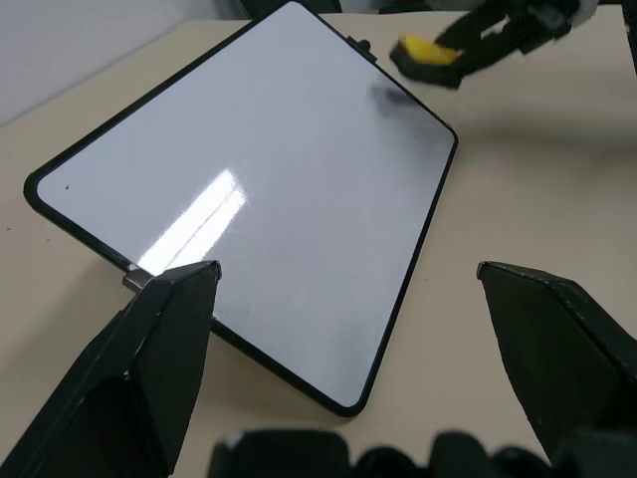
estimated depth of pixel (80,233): 168 millimeters
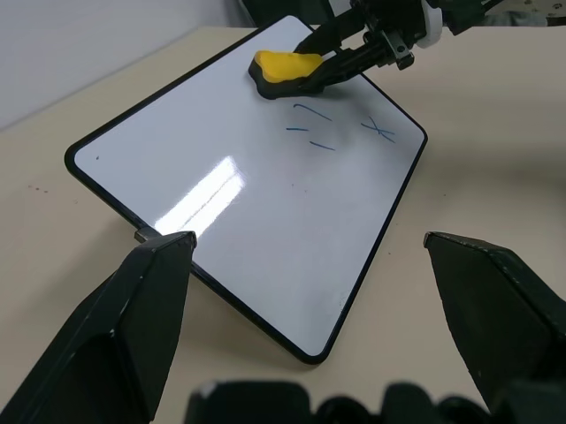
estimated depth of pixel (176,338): 85 millimeters
